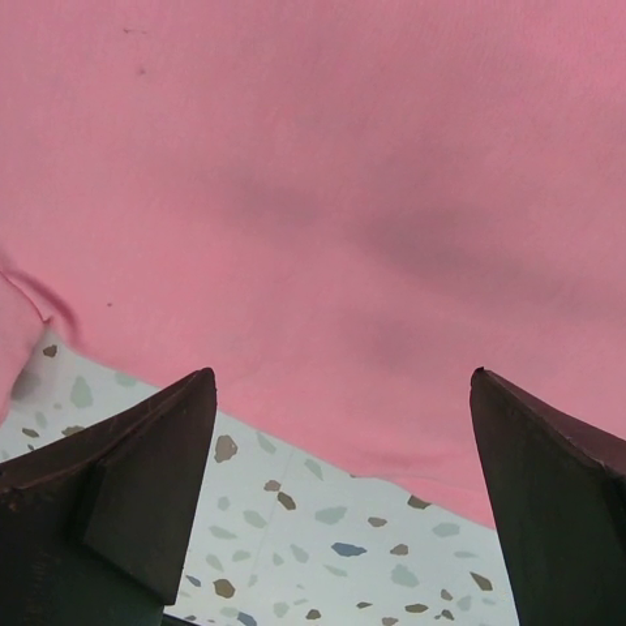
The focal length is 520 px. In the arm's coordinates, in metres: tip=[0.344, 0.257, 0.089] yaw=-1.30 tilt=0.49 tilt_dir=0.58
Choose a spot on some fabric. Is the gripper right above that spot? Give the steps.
Fabric: at (343, 205)
Spot straight below the gripper: (372, 291)
Gap right in the picture: about -0.012 m
Gap up in the picture: about 0.036 m
Picture right, in the arm's axes = (cos(yaw), sin(yaw)) = (cos(-1.30), sin(-1.30)) = (0.267, -0.964)
Picture up, in the arm's axes = (-sin(yaw), cos(yaw)) = (0.964, 0.267)
Move = gap right * picture right + gap up * picture up = -0.012 * (0.267, -0.964) + 0.036 * (0.964, 0.267) = (0.032, 0.021) m
Target = tip + move = (0.344, 0.257) + (0.032, 0.021) = (0.376, 0.278) m
Distance to move = sqrt(0.032^2 + 0.021^2) = 0.038 m
Lined up (within 0.02 m)? 0.038 >= 0.02, so no
